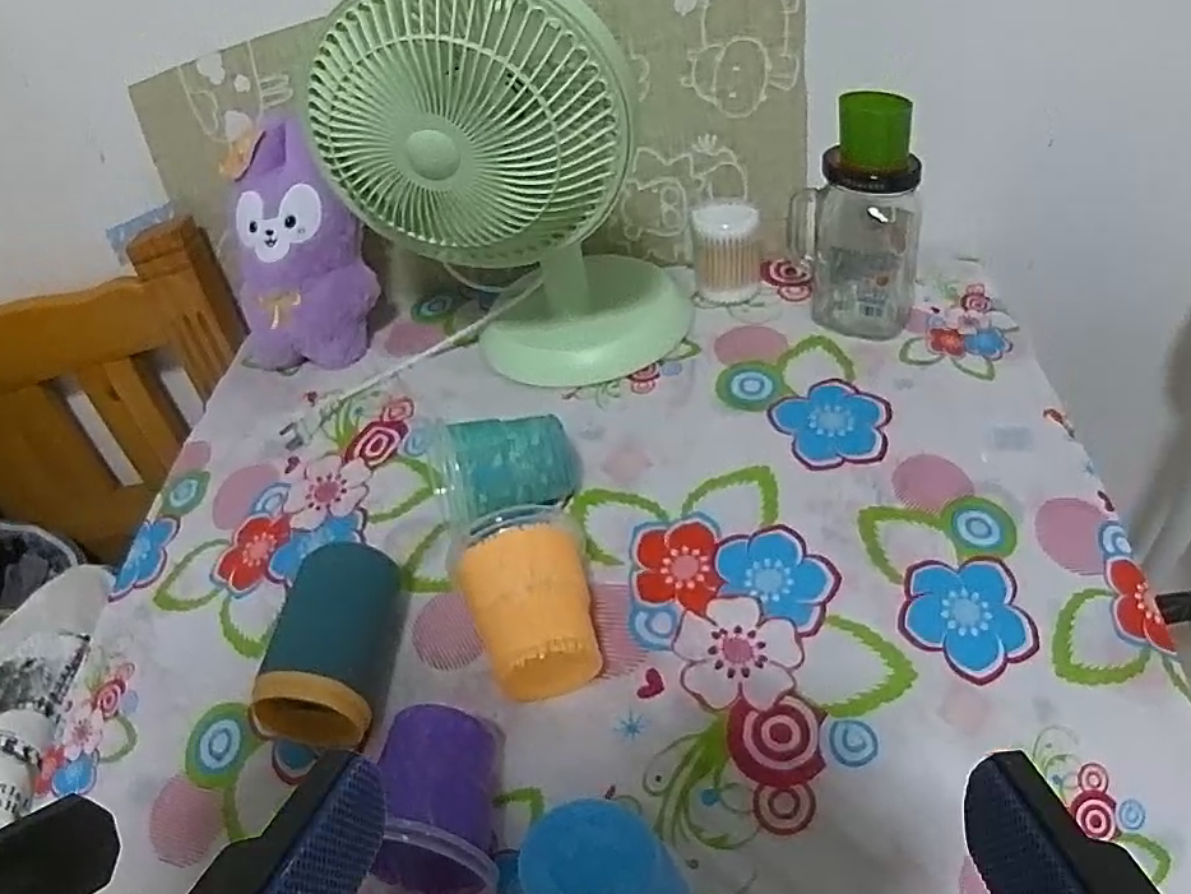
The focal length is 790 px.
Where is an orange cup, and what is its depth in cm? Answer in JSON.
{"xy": [533, 610], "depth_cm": 37.9}
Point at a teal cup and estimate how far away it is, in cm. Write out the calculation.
Position in the image: (508, 461)
Edge pixels: (434, 476), (572, 444)
Size in pixels = √((572 - 434)² + (476 - 444)²) = 142 px
True size ≈ 8.6 cm
Distance from the camera = focal length × true size / size in pixels = 790 × 8.6 / 142 = 47.8 cm
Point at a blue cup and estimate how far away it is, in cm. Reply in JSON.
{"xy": [603, 884], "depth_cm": 26.5}
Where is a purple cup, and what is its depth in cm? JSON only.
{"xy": [438, 795], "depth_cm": 31.2}
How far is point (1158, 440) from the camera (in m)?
0.860
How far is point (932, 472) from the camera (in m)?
0.492
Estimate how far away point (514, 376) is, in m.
0.593
